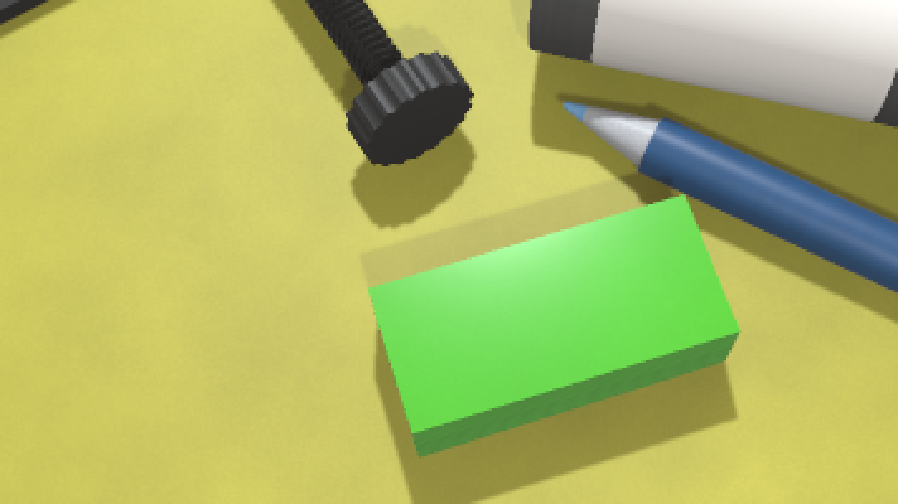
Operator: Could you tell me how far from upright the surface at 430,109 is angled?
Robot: approx. 0 degrees
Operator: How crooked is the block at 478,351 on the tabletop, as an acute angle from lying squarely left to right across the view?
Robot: approx. 17 degrees
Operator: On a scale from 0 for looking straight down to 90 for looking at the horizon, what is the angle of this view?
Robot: approx. 23 degrees
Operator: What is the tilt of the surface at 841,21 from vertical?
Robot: approx. 50 degrees
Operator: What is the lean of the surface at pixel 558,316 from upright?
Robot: approx. 90 degrees
